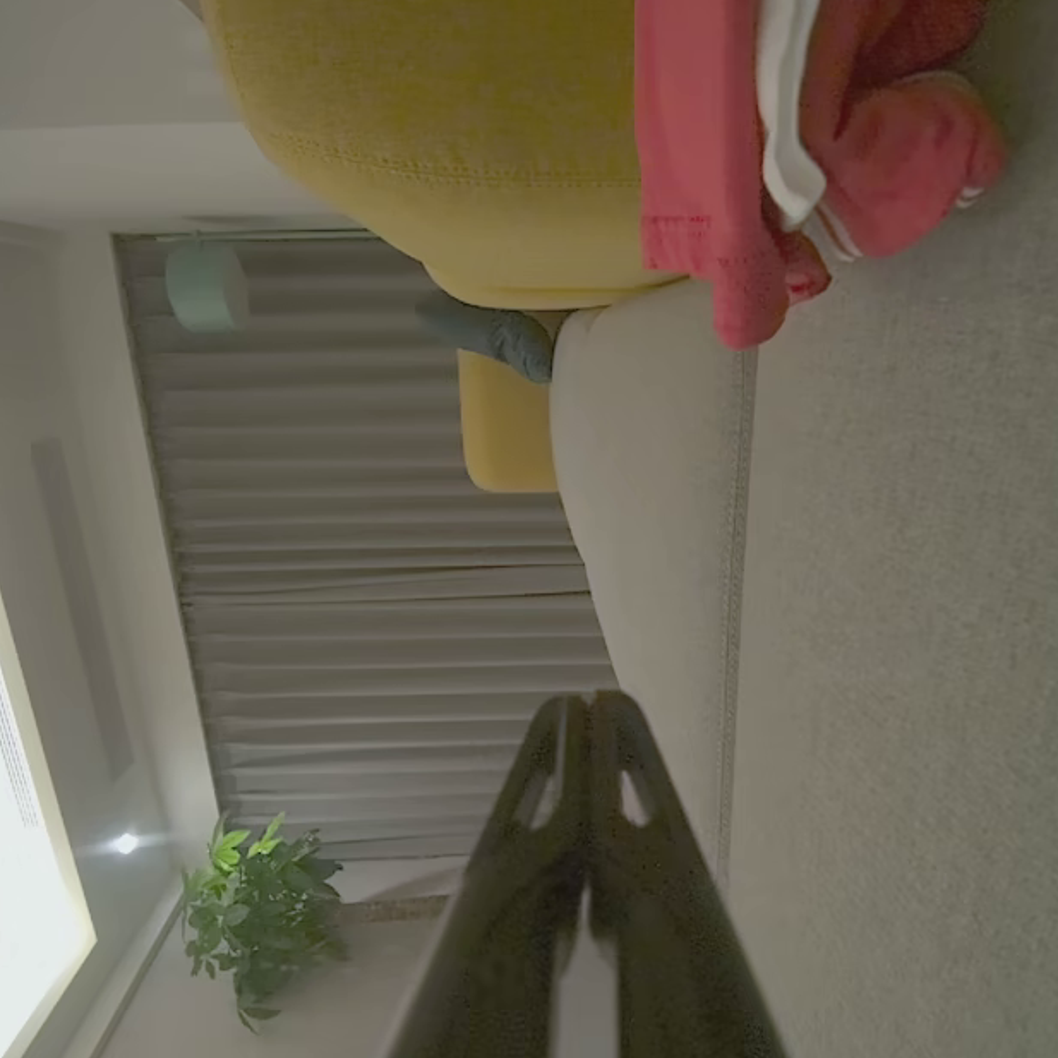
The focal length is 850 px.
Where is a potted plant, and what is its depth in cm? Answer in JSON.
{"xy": [263, 899], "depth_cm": 353.0}
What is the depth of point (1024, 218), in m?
0.17
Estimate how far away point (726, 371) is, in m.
0.61
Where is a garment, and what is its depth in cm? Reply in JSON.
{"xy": [902, 144], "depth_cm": 16.9}
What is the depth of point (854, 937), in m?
0.28
